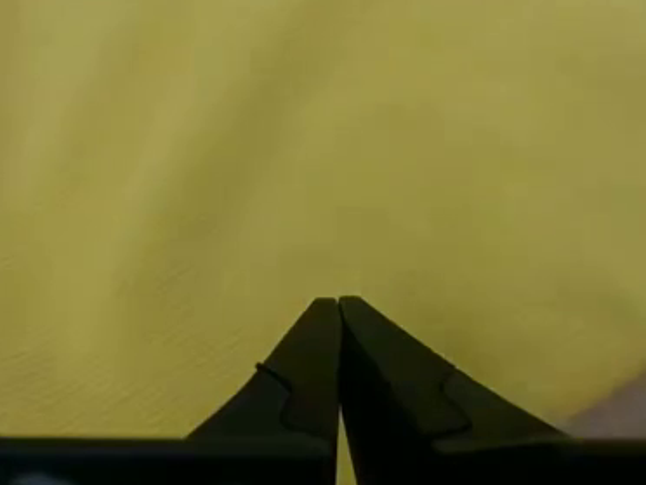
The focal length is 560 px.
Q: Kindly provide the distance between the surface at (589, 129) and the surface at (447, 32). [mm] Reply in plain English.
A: The surface at (589, 129) and the surface at (447, 32) are 40 mm apart.
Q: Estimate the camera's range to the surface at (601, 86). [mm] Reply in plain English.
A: The depth at the surface at (601, 86) is 131 mm.
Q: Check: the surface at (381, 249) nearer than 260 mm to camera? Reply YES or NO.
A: YES.
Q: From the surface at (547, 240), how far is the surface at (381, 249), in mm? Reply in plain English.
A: As the crow flies, the surface at (547, 240) to the surface at (381, 249) is 35 mm.
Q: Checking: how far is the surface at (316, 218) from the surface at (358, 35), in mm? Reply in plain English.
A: The Euclidean distance from the surface at (316, 218) to the surface at (358, 35) measures 48 mm.
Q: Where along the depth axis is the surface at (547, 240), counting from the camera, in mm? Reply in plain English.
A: Along the camera's viewing axis, the surface at (547, 240) is 124 mm out.
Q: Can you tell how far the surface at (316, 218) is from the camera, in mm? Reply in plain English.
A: The surface at (316, 218) appears at a camera distance of 130 mm.
